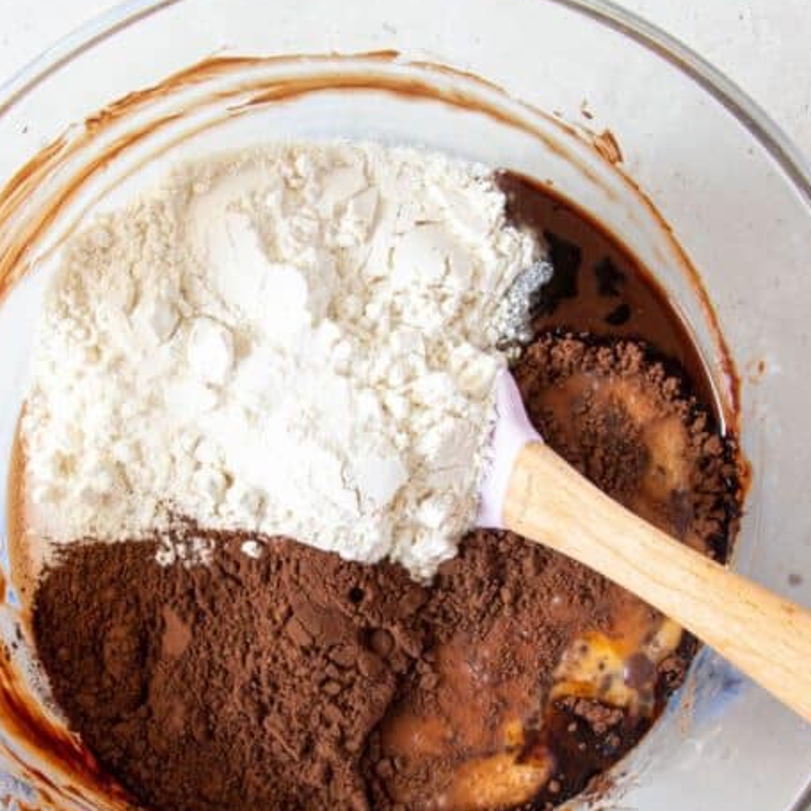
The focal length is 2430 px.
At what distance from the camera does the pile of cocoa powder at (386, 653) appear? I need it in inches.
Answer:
22.7
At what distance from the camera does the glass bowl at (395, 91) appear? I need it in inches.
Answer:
23.9
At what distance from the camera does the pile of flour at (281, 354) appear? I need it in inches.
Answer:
22.2
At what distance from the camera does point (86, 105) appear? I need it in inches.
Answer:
23.3
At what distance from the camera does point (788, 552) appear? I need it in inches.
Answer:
23.5
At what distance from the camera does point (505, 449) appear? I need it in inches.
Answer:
22.3
